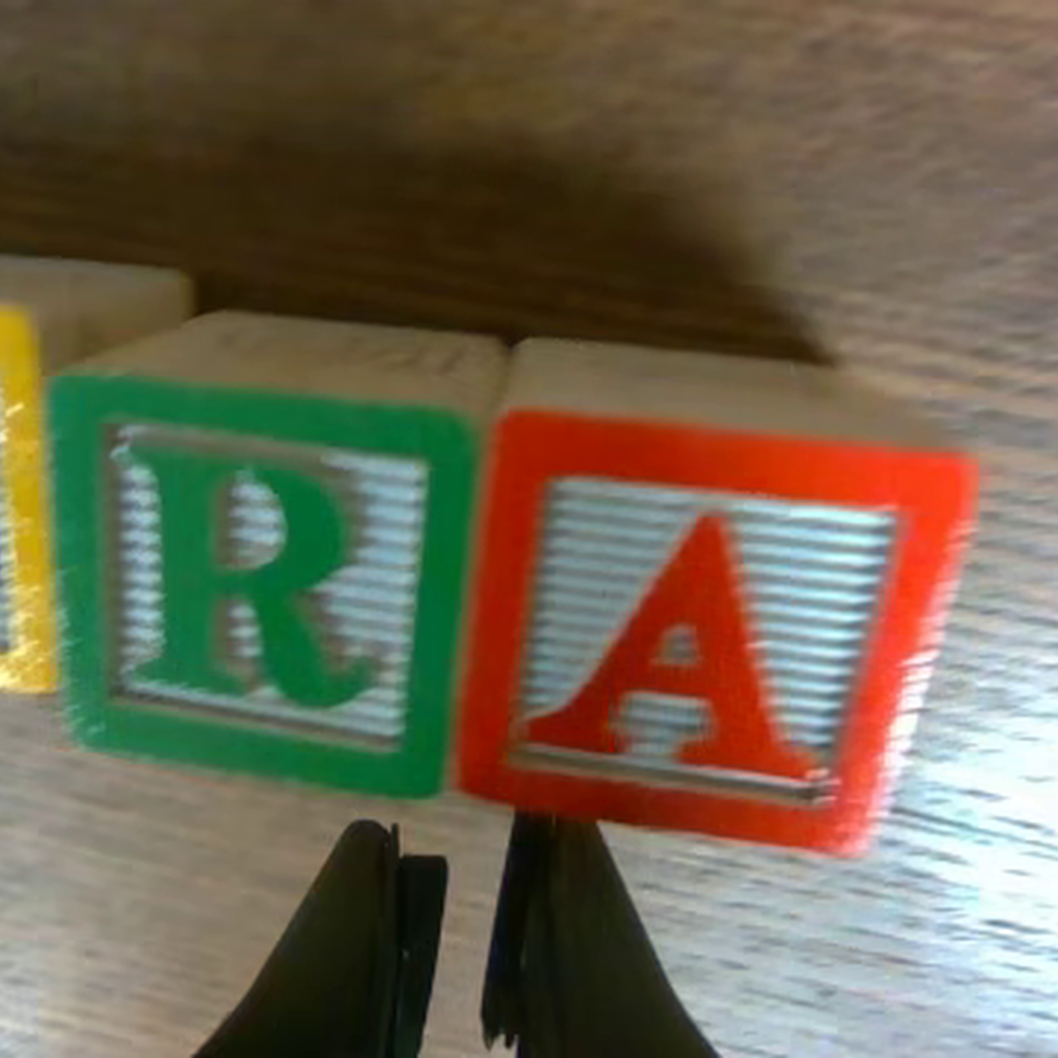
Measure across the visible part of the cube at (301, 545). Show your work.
Real size ~ 2.9 cm
Edge pixels: (58, 509), (462, 569)
Size in pixels = sqrt((462 - 58)**2 + (569 - 509)**2) = 408 px
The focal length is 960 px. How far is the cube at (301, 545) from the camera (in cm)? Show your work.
Depth = focal length * real size / size in pixels = 960 * 2.9 / 408 = 6.8 cm
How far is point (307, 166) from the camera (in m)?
0.088
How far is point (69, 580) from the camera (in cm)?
7.1
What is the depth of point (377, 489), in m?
0.065
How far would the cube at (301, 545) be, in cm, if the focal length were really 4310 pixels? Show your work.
Depth = focal length * real size / size in pixels = 4310 * 2.9 / 408 = 30.6 cm
